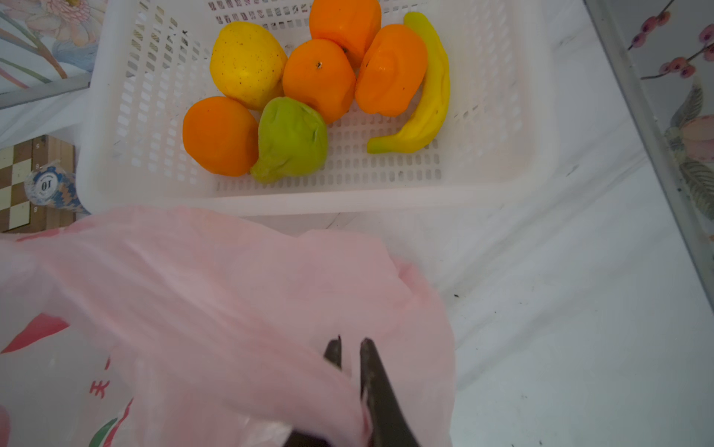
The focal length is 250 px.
Q: Length of the straight line joining the surface at (x=338, y=61) and the surface at (x=432, y=225)?
A: 17.4 centimeters
Q: How far into the scene is the yellow banana seen at (x=429, y=96), counting from the camera?
A: 23.8 centimeters
Q: is the white basket seen at (x=348, y=201) nearer to camera compared to the surface at (x=479, y=49)
Yes or no?
A: yes
Q: the depth at the surface at (x=338, y=61)?
A: 23.5 centimeters
Q: Estimate the camera's range to the surface at (x=160, y=51).
A: 25.8 centimeters
Q: Find the depth of the surface at (x=474, y=61).
A: 22.0 centimeters
Q: Give me the range from the camera to the surface at (x=432, y=225).
A: 25.7 centimeters
